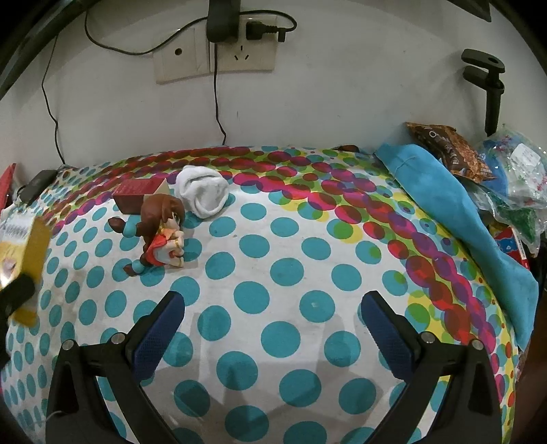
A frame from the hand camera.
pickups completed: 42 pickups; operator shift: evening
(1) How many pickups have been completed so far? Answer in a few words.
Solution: 42 pickups
(2) Camera-to-dark red box at pixel column 137, row 196 range? Tell me briefly.
Solution: Roughly 0.174 metres from the viewpoint.
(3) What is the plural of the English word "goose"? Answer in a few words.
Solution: The plural is geese
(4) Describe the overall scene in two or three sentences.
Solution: A table with a colourful dotted covering stands against a pale wall with electrical sockets and black cables. A small figurine, a dark red box and a bundled white item sit together towards the left, while a strip of blue cloth and some shiny wrappers lie on the right. Black gripper fingers reach in from the bottom of the view.
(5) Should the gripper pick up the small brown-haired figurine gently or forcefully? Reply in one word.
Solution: Gently
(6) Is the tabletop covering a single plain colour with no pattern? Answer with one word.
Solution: No
